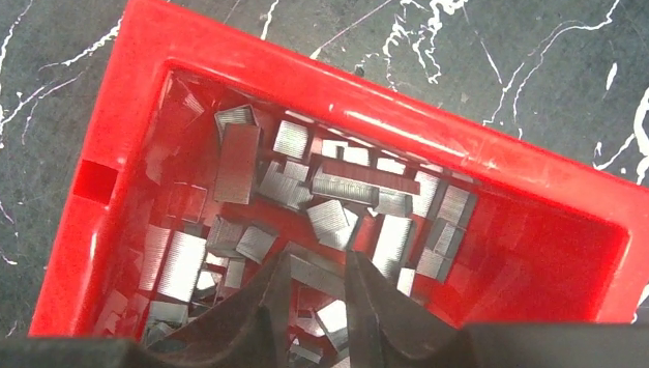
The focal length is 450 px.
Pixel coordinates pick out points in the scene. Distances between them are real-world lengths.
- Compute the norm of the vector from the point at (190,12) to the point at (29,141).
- about 108 millimeters
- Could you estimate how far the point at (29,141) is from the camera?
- about 153 millimeters
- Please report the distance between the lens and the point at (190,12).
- about 80 millimeters
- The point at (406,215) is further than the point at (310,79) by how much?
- about 79 millimeters
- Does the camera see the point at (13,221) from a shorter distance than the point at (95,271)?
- no
